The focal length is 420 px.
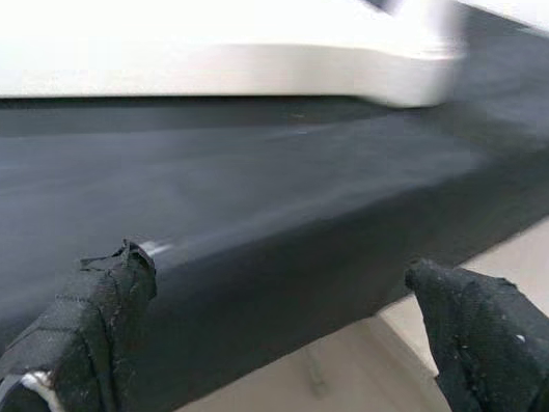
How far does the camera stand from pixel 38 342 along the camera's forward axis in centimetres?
6.3

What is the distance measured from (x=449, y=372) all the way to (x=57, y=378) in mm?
74

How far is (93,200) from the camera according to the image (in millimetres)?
171

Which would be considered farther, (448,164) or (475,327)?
(448,164)

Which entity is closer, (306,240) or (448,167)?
(306,240)

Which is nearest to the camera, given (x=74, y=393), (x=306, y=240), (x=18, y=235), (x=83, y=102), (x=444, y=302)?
(x=74, y=393)

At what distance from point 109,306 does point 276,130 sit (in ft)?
0.58

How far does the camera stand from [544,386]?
0.211 ft

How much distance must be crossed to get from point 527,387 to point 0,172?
0.20 m

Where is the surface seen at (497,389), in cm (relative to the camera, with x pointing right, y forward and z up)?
(3.8, 7.3, -3.2)

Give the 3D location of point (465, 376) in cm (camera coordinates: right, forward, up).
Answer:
(3.7, 8.2, -3.3)

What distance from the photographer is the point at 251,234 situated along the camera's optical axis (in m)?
0.17

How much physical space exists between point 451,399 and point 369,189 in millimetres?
131

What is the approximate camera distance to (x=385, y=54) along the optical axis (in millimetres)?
265

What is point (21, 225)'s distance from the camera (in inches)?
6.09

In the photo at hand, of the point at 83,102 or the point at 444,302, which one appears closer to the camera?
the point at 444,302

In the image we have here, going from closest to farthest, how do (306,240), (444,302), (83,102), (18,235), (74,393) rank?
(74,393), (444,302), (18,235), (306,240), (83,102)

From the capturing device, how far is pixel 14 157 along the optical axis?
187 millimetres

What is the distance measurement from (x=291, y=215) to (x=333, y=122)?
94 millimetres

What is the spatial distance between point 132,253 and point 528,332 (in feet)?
0.26

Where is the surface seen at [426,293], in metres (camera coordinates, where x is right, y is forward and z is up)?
(0.036, 0.102, -0.021)

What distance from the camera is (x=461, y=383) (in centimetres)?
8.3

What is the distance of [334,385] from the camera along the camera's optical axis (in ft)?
2.75
